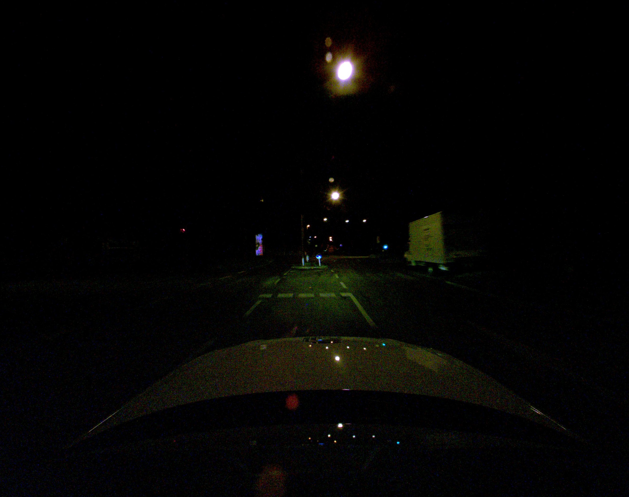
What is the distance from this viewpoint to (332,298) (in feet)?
23.3

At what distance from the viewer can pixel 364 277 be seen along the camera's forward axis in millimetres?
11865

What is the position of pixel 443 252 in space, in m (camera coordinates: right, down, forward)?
(5.45, 0.23, 10.27)

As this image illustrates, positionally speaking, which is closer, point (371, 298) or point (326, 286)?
point (371, 298)

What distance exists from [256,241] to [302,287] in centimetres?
2920

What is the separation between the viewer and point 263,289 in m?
8.83

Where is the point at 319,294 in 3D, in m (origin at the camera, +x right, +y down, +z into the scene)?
(0.03, 1.53, 7.60)

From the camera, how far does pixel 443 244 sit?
10279 millimetres

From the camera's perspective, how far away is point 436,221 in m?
10.9

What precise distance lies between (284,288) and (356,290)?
2781 mm

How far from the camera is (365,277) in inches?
474

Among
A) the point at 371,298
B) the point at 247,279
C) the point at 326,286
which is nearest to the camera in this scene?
the point at 371,298

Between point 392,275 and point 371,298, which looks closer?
point 371,298

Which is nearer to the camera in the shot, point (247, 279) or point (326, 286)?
point (326, 286)

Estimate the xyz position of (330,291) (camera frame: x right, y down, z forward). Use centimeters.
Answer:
(42, 156, 836)

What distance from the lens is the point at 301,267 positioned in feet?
60.7

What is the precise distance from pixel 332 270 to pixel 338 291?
25.1 ft

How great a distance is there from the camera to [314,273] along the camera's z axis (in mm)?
14564

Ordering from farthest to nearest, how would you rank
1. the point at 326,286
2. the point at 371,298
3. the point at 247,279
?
the point at 247,279
the point at 326,286
the point at 371,298

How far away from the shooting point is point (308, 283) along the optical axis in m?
10.3

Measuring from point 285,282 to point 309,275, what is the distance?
279cm

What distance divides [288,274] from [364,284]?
19.0ft

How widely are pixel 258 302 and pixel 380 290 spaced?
4210 millimetres
